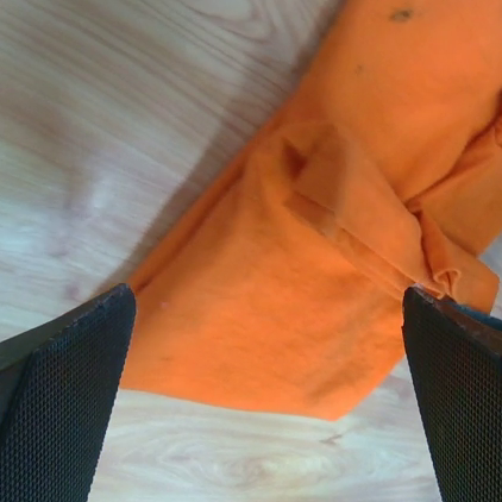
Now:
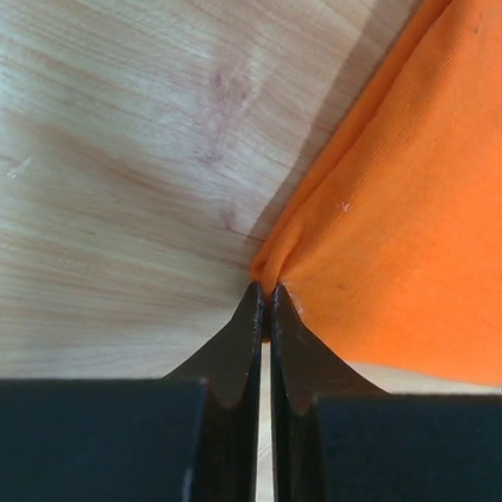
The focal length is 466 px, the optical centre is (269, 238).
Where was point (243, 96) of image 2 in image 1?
[88, 216]
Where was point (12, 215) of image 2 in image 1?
out of view
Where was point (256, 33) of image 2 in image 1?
[100, 177]
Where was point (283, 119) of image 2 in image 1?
[119, 230]
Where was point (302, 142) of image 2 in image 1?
[134, 244]
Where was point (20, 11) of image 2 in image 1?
out of view
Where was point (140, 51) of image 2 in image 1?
[8, 188]
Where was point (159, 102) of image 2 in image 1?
[21, 219]
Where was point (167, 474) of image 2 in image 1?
on the gripper
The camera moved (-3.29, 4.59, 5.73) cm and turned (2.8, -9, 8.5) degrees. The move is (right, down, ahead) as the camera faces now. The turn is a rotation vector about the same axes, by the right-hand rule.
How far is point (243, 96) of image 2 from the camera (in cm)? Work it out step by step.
Match in image 1: (88, 216)
Lens distortion: small
Corrected for the turn = (88, 216) rotated by (-2.8, 9, -8.5) degrees = (168, 260)
Disparity in y = 260 - 96 = 164 px
Pixels from centre = 260 - 238 = 22 px
Depth = (focal length * move down - pixels from centre * move ahead) / disparity = (466 * 4.59 - 22 * 5.73) / 164 = (2138.94 - 126.06) / 164 = 2012.88 / 164 = 12.3 cm
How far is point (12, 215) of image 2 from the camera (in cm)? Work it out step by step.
Match in image 1: out of view, so can't triangulate
Depth ≈ 11.1 cm
